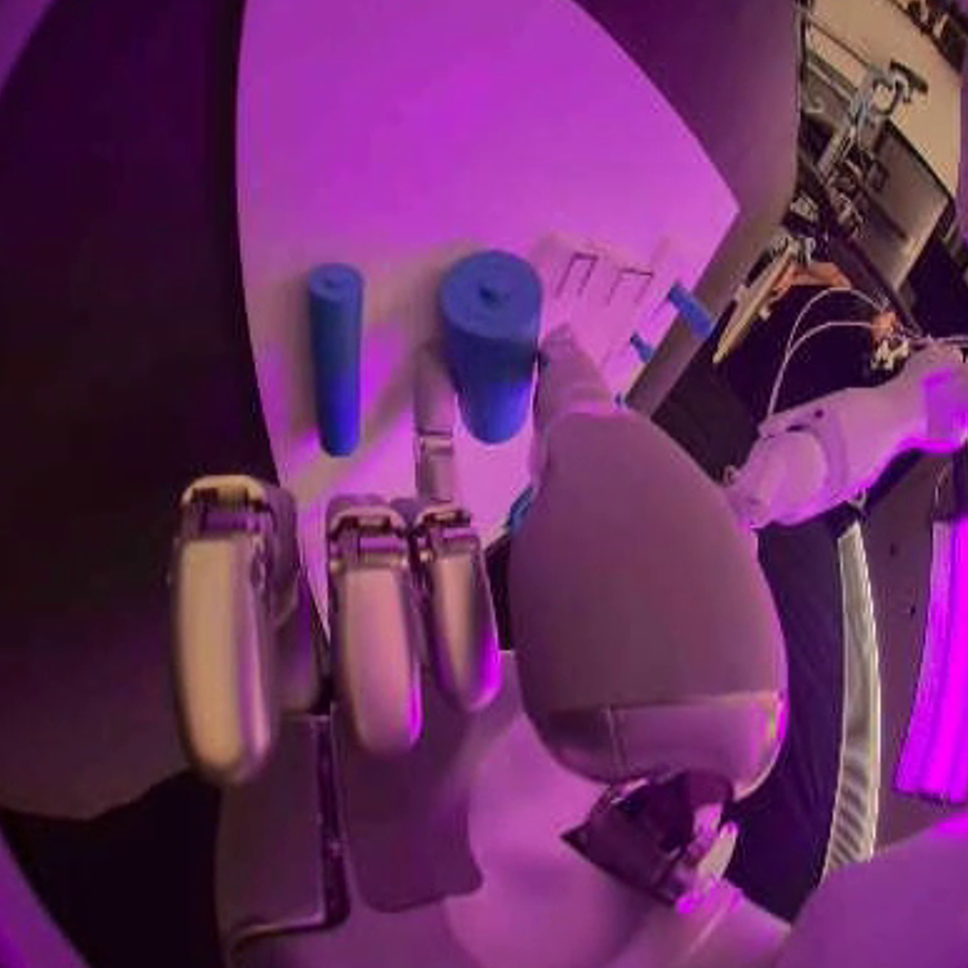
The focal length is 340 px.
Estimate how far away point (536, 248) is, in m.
0.124
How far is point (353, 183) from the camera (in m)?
0.066
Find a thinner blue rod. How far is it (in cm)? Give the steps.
Pixel: (336, 353)
Endpoints: (335, 263), (335, 456)
Size in pixels = 456 - 263 = 193 px
Physical size ≈ 4.7 cm
Distance = focal length * physical size / size in pixels = 340 * 4.7 / 193 = 8.3 cm
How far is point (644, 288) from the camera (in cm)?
17.0
